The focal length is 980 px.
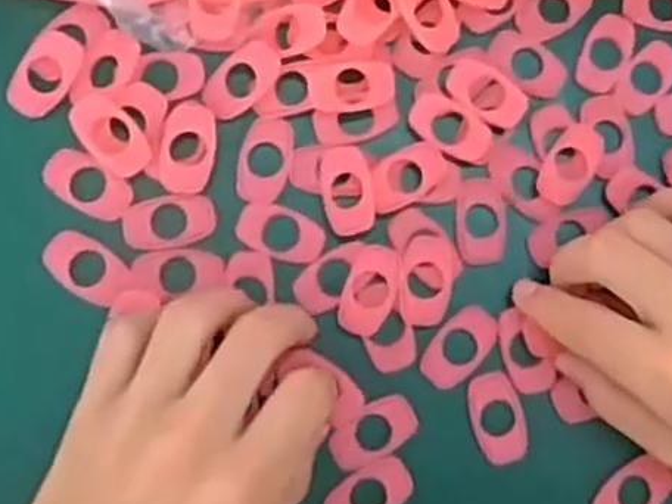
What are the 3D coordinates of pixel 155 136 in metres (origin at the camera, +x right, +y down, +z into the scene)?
(-0.066, -0.044, 0.374)

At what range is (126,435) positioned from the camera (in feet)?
1.03

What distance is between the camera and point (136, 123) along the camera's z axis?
0.37 metres

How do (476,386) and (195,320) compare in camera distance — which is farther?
(476,386)

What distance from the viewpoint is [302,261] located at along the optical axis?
0.38 metres

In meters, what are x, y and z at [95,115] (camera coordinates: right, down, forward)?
(-0.088, -0.051, 0.374)

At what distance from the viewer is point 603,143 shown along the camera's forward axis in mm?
373

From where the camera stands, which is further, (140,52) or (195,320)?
(140,52)

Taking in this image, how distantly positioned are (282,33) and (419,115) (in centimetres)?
6.1

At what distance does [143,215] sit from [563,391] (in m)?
0.17

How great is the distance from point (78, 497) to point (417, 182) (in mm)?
157

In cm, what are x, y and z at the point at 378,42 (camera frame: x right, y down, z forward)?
(1.6, -8.2, 37.6)

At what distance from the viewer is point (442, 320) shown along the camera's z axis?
1.211 feet

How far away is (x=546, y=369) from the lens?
0.37m

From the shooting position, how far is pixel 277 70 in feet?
1.22

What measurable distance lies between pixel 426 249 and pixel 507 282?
3.4 cm

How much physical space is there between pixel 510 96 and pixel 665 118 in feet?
0.21

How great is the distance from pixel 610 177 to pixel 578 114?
0.094ft

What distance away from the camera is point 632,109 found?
37.7 centimetres

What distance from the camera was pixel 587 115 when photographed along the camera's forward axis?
1.234 ft
